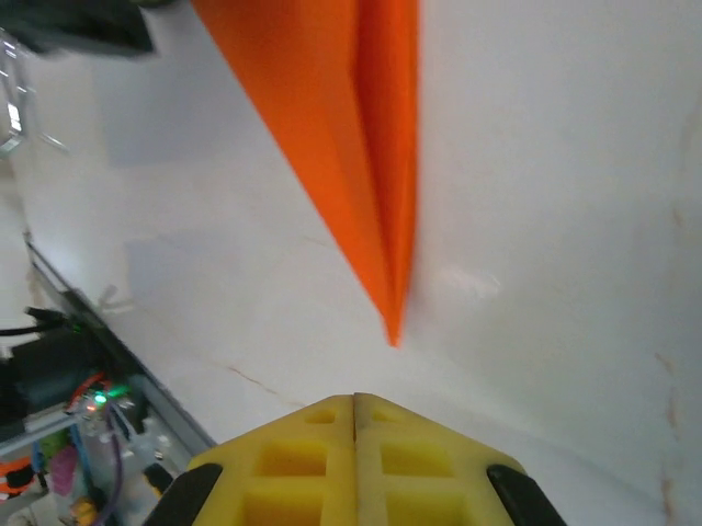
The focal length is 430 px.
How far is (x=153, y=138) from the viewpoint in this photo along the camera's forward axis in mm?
201

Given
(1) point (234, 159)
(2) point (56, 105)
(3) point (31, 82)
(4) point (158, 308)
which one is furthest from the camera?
(3) point (31, 82)

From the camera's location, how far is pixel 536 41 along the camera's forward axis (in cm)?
7.4

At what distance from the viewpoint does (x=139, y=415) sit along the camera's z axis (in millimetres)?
351

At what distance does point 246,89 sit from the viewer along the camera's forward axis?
0.445 ft

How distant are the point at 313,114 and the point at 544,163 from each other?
0.063 meters

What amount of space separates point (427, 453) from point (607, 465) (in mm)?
41

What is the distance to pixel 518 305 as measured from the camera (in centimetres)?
8.9

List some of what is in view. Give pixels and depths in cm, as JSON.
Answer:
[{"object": "paper plane", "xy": [351, 133], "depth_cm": 10.7}]

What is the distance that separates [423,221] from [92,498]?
2.601ft

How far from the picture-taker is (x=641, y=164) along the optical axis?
0.222 ft

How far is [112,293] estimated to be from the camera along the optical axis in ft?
1.097

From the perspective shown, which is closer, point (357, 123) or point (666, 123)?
point (666, 123)

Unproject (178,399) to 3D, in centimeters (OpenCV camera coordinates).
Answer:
(-11.1, 8.9, 27.8)

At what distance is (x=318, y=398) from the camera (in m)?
0.155

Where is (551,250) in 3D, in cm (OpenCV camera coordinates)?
(3.8, -0.2, 8.2)

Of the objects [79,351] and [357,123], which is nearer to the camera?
[357,123]

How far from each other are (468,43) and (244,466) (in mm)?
84
